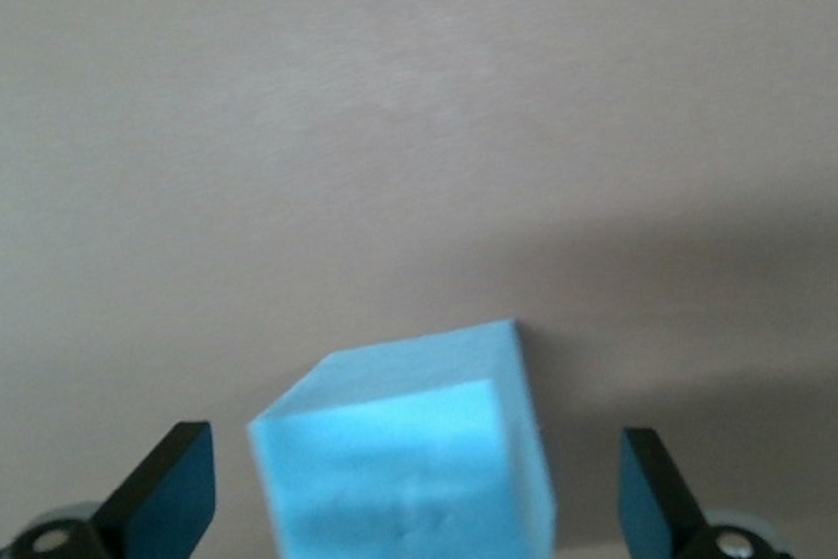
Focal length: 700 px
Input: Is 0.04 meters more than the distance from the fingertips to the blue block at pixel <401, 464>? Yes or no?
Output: Yes
